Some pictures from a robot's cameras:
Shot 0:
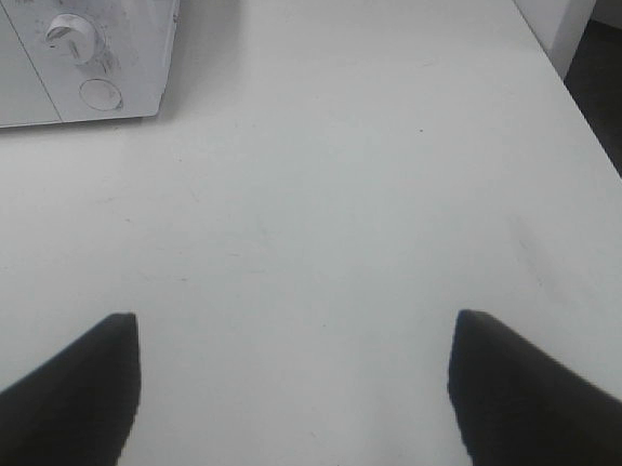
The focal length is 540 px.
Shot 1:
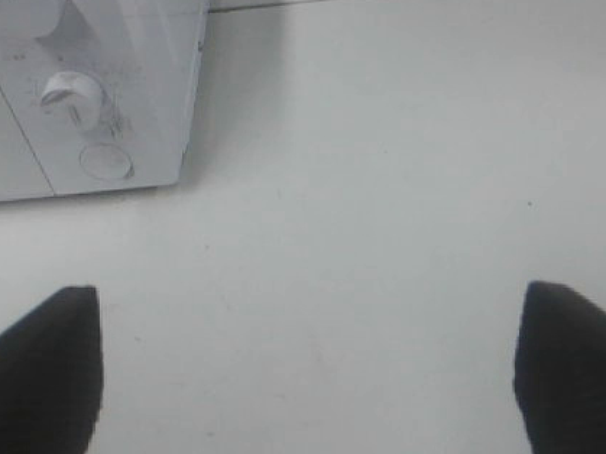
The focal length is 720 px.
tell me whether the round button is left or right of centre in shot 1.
left
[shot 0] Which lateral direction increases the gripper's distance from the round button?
right
